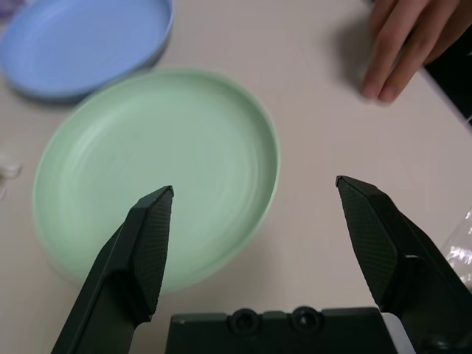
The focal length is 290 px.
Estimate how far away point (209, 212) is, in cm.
22.6
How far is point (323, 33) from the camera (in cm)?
30.7
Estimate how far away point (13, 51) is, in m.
0.300
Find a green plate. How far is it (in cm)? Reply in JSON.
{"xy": [186, 129], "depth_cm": 26.5}
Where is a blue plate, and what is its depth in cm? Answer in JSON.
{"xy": [64, 48], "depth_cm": 31.8}
